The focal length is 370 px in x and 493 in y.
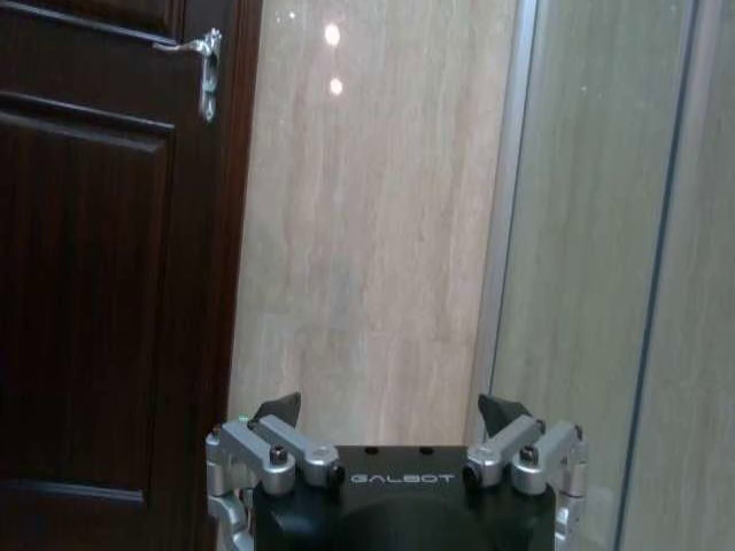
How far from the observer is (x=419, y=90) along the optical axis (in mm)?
779

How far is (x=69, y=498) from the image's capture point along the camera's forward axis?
2.619 feet

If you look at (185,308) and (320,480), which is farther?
(185,308)

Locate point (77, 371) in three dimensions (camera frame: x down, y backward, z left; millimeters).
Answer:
(140, -785, 621)

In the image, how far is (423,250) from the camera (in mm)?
795

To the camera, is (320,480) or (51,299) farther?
(51,299)

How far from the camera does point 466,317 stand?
0.807 metres

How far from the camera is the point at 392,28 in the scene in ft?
2.530

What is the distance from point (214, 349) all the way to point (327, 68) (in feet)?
1.608

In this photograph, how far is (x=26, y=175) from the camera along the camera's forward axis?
2.449ft

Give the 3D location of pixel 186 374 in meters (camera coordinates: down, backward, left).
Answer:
(0.148, -0.805, 0.398)

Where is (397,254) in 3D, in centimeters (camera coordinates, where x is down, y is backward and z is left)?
(-4.6, -79.2, -5.7)

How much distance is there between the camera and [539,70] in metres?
0.766

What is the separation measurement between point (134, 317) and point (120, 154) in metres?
0.255

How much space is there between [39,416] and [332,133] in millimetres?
761

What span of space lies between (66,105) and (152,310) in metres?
0.346

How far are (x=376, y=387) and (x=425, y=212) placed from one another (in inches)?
11.75

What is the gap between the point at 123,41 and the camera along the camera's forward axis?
749 mm

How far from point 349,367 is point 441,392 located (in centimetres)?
20.3

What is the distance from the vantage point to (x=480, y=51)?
0.785 m
